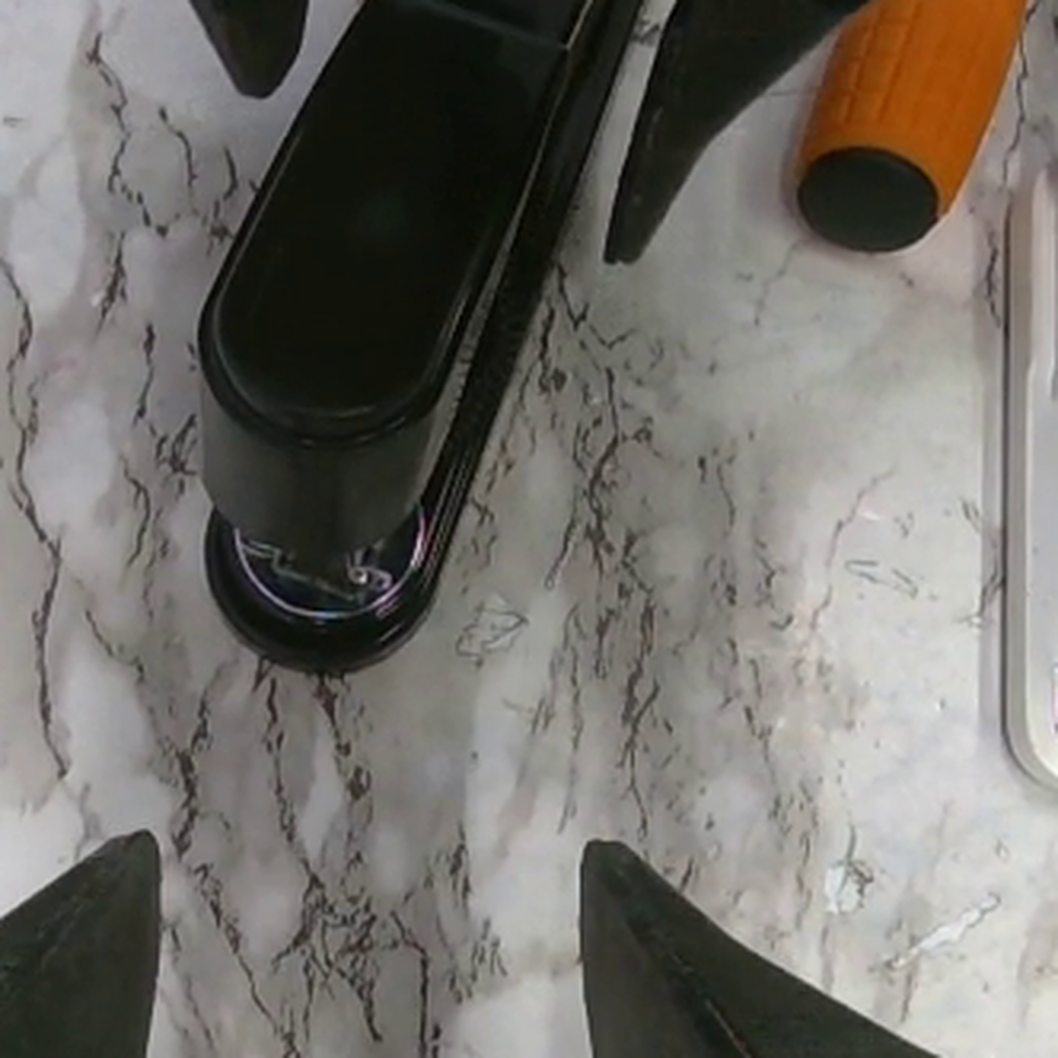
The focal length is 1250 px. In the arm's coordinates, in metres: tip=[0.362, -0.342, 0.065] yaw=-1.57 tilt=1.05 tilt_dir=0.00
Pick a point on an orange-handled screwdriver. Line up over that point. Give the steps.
Orange-handled screwdriver: at (919, 62)
Going straight down, the gripper lands at: (377, 884)
Error right in the picture: about 0.080 m
Error up in the picture: about 0.121 m
Picture right, in the arm's axes = (cos(yaw), sin(yaw)) = (cos(-1.57), sin(-1.57)) = (0.001, -1.000)
Picture up, in the arm's axes = (-sin(yaw), cos(yaw)) = (1.000, 0.001)
Move = error right * picture right + error up * picture up = 0.080 * (0.001, -1.000) + 0.121 * (1.000, 0.001) = (0.121, -0.080) m
Target = tip + move = (0.362, -0.342) + (0.121, -0.080) = (0.483, -0.422) m
Length of the move = sqrt(0.121^2 + (-0.080)^2) = 0.145 m
Already lined up (within 0.02 m)? 0.145 >= 0.02, so no
